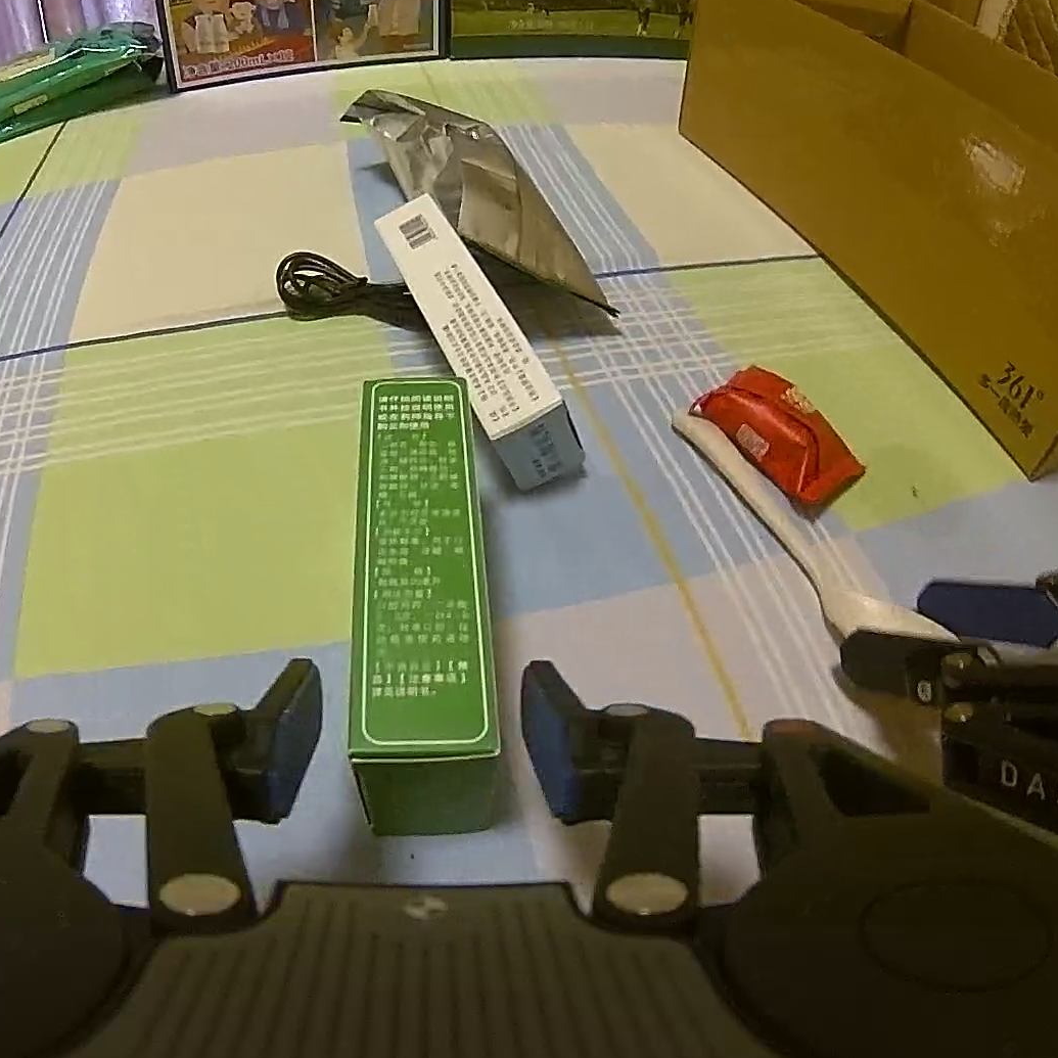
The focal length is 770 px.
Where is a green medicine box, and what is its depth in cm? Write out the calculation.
Location: (421, 624)
Endpoints: (354, 606), (487, 606)
Apparent size = 487 − 354 = 133 px
True size ≈ 2.8 cm
Distance = focal length × true size / apparent size = 770 × 2.8 / 133 = 16.2 cm
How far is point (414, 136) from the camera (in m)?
0.349
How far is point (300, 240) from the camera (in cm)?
37.4
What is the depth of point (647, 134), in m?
0.466
